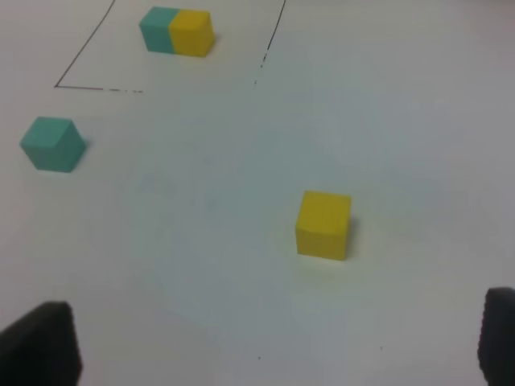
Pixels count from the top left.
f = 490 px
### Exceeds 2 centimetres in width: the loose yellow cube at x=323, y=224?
Yep.

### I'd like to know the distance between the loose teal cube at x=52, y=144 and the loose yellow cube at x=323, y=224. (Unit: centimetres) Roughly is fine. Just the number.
27

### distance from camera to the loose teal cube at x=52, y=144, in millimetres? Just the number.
472

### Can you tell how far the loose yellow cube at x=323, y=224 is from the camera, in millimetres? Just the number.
385

